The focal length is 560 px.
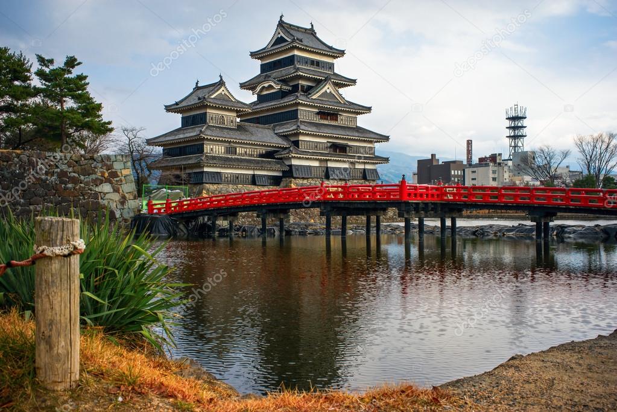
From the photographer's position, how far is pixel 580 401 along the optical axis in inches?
244

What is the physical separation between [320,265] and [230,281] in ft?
17.7

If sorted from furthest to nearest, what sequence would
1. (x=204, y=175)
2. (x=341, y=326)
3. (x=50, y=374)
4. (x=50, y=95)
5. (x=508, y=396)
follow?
(x=204, y=175)
(x=50, y=95)
(x=341, y=326)
(x=508, y=396)
(x=50, y=374)

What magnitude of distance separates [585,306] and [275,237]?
1058 inches

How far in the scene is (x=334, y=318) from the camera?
12.2m

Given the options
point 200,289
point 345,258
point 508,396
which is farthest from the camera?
point 345,258

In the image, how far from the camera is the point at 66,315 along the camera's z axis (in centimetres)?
489

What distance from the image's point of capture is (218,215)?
3612 centimetres

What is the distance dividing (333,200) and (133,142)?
29.8 m

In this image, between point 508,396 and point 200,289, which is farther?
point 200,289

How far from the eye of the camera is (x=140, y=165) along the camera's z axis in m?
50.3

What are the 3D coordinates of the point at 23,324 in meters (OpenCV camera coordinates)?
(-3.09, 1.28, 6.09)

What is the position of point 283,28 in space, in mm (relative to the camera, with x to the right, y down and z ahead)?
(-2588, -18556, 58750)

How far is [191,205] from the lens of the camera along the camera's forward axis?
35.8 m

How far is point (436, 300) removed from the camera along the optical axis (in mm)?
14414

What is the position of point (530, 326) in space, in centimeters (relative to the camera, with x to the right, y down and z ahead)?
(457, 247, 1156)

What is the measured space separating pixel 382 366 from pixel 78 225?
555cm

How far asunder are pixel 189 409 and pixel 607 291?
13.9 meters

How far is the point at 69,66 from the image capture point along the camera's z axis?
3428 cm

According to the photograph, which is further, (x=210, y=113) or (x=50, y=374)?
(x=210, y=113)

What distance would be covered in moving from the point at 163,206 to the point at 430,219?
146 feet

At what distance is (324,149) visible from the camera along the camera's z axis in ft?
182

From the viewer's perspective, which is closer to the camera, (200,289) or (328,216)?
(200,289)
